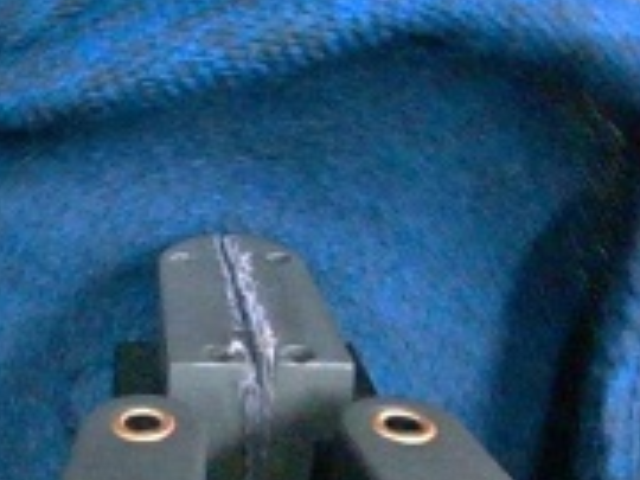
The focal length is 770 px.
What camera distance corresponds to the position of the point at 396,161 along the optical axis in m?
0.115

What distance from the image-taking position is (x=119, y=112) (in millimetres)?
94

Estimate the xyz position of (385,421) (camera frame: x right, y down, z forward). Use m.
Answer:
(0.006, 0.017, 0.077)

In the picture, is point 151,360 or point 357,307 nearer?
point 151,360

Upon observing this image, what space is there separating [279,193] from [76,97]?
32 mm

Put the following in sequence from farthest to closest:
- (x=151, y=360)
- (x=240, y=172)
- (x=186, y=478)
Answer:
(x=240, y=172), (x=151, y=360), (x=186, y=478)

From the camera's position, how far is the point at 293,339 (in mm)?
84

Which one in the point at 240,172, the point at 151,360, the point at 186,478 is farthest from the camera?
the point at 240,172

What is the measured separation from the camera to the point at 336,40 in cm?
9.7

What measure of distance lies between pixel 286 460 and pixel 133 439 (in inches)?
0.76

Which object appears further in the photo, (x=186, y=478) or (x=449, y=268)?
(x=449, y=268)

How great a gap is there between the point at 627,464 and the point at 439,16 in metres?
0.062

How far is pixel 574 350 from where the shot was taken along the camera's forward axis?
11.9 cm

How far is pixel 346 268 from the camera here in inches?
4.43

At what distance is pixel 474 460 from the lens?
0.235 ft

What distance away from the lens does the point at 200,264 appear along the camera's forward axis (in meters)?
0.096

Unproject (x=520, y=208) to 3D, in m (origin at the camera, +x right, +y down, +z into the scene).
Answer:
(0.028, -0.005, 0.121)

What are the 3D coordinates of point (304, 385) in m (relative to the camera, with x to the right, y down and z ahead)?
(-0.002, 0.015, 0.080)

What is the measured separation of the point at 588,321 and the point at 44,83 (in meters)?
0.082

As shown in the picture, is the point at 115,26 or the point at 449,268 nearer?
the point at 115,26

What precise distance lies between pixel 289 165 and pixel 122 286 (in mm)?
29

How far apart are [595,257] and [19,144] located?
8.3 centimetres

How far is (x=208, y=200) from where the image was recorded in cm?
10.7
